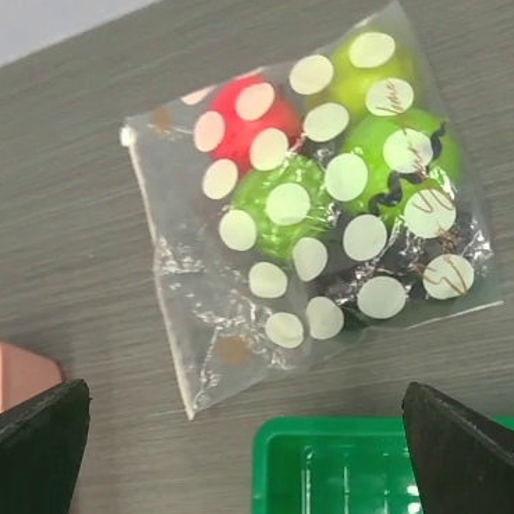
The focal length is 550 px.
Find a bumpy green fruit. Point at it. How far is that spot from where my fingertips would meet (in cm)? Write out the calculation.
Where the fingertips would meet: pixel (242, 398), depth ≈ 14.9 cm
Bumpy green fruit: pixel (277, 201), depth ≈ 36.5 cm
Ahead = object depth − fingertip depth = 36.5 − 14.9 = 21.6 cm
Right of the fingertips ≈ 1.9 cm
Down from the fingertips ≈ -10.5 cm
Distance = √(ahead² + right² + down²) = √(21.6² + 1.9² + (-10.5)²) = 24.1 cm
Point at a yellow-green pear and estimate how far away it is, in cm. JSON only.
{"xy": [375, 71], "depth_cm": 35.1}
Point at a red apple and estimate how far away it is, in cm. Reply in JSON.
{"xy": [248, 116], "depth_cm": 38.0}
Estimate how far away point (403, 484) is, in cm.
36.2
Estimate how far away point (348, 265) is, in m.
0.35
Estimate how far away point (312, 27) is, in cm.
47.3
